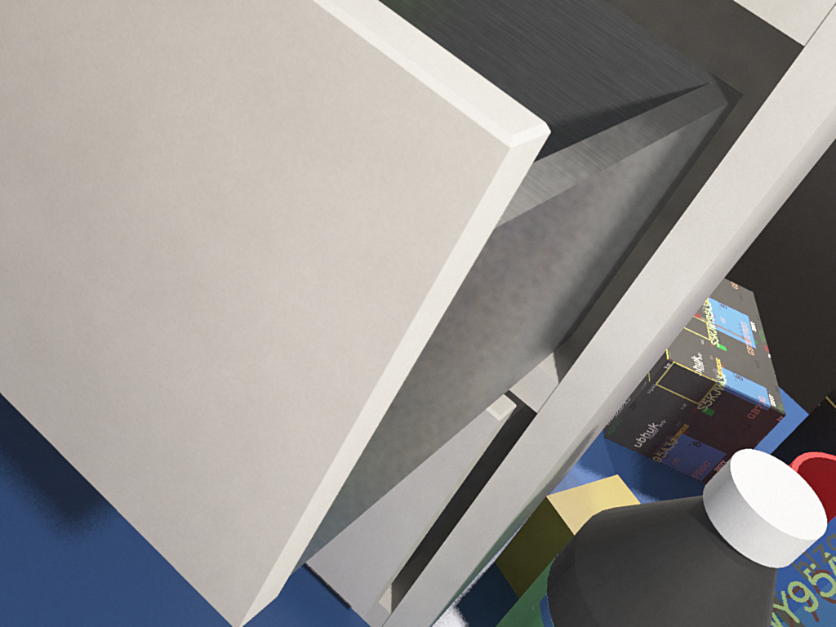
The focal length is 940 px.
farther from camera: the box located at column 705, row 391 or the surface at column 366, row 564? Answer: That would be the box located at column 705, row 391.
farther from camera: the surface at column 709, row 605 or the surface at column 426, row 585? Answer: That would be the surface at column 426, row 585.
farther from camera: the surface at column 457, row 513 or the surface at column 188, row 437? Answer: That would be the surface at column 457, row 513.
What's the depth to the surface at column 536, row 396, in inches? Answer: Roughly 11.8 inches.
